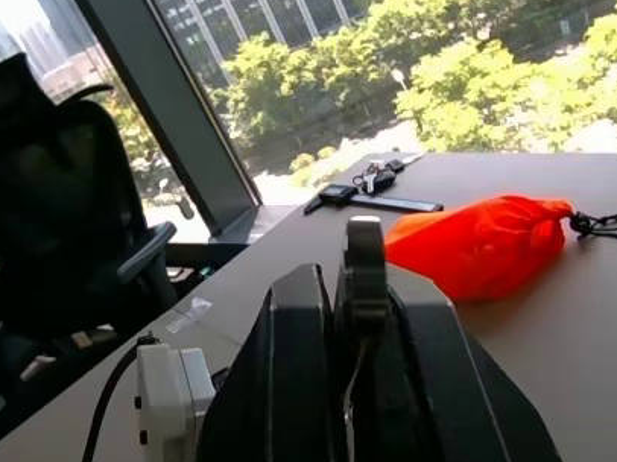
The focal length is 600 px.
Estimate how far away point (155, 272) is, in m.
1.146
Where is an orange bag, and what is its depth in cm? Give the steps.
Location: (491, 246)
Edge pixels: (474, 203), (493, 299)
Span in pixels = √((493 - 474)² + (299 - 203)²) = 98 px
True span ≈ 8.3 cm
Distance = focal length · true span / span in pixels = 600 · 8.3 / 98 = 50.8 cm
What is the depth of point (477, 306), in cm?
51.6
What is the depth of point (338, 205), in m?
0.828
